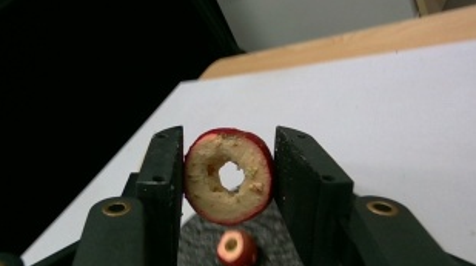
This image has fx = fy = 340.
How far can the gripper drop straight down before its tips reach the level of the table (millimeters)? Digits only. 151
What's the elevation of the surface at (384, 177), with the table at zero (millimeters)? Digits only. 0
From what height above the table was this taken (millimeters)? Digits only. 211
